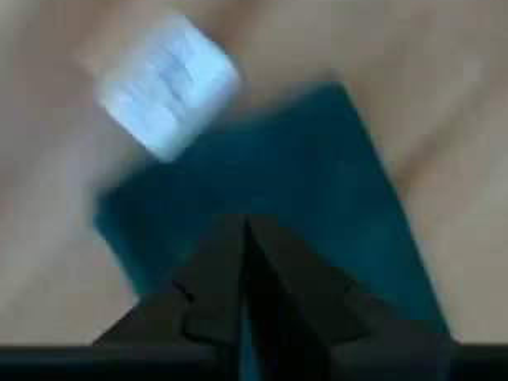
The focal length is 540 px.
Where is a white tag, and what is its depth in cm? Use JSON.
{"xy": [171, 88], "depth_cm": 23.1}
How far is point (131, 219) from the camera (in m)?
0.241
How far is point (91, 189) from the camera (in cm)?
24.1
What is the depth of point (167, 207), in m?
0.240
